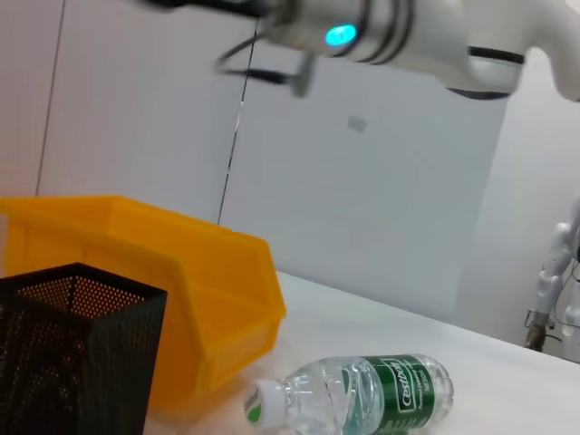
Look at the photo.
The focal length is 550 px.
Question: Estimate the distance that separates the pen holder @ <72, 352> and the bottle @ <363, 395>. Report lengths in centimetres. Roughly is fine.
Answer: Looks like 22 centimetres.

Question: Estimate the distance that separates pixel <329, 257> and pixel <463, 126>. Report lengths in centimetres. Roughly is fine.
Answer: Looks like 28 centimetres.

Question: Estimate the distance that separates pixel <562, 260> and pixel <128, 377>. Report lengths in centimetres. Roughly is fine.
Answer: Looks like 229 centimetres.

